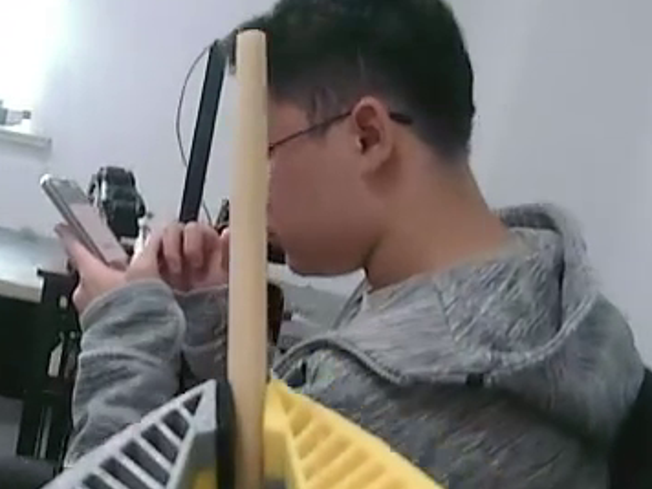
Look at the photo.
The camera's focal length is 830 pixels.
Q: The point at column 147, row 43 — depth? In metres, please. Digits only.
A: 1.91
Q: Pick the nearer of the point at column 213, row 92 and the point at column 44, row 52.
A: point at column 213, row 92
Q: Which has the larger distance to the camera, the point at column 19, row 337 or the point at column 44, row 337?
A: point at column 19, row 337
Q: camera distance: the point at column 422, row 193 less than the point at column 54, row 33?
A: Yes.
